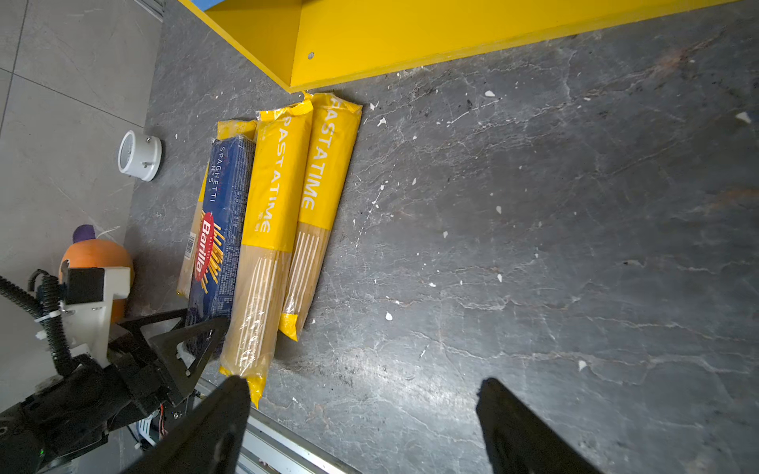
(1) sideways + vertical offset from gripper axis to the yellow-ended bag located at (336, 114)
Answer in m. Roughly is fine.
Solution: left: 0.03 meters; up: 0.07 meters
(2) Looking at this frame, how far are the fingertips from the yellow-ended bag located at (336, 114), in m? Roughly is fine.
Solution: ~0.28 meters
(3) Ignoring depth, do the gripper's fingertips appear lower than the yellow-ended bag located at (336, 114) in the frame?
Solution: yes
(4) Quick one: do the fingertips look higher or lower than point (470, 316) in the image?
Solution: lower
